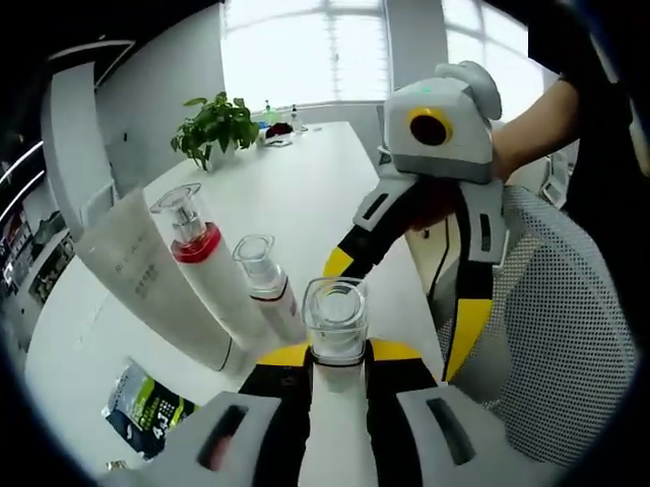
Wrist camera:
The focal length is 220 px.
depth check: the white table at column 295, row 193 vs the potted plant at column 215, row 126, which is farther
The potted plant
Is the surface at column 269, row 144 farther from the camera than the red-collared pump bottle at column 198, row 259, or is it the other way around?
The surface at column 269, row 144
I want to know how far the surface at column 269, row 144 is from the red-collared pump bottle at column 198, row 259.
About 1054 millimetres
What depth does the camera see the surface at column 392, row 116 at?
About 113 millimetres
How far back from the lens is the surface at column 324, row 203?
About 437 millimetres
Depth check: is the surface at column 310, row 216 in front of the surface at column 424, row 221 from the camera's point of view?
Nope
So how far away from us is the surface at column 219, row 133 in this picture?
About 657 millimetres
